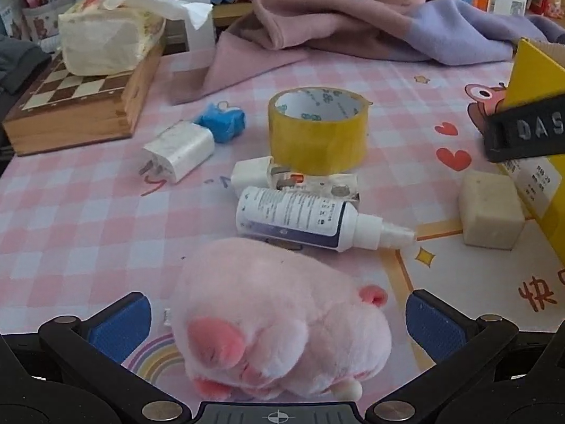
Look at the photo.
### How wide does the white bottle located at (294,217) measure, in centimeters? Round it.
3

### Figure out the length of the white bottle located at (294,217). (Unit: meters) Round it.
0.12

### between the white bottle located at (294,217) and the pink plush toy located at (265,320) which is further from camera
white bottle

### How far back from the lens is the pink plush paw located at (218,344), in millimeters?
140

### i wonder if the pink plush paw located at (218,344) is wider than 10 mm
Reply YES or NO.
YES

